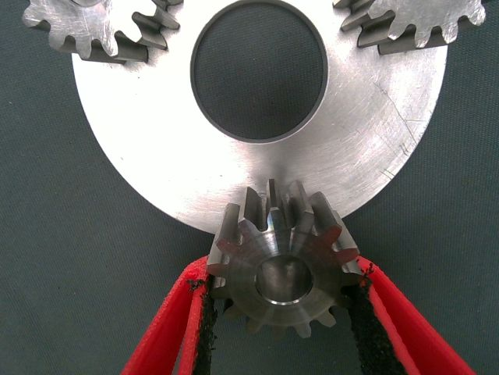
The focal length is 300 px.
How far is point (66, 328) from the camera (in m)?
0.157
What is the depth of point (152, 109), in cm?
11.3
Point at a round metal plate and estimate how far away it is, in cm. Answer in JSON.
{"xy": [189, 168], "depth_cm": 12.1}
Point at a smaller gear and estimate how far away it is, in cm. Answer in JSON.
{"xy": [283, 267], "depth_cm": 8.1}
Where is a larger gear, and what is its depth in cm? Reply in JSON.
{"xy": [101, 30], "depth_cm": 7.9}
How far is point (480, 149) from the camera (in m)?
0.126
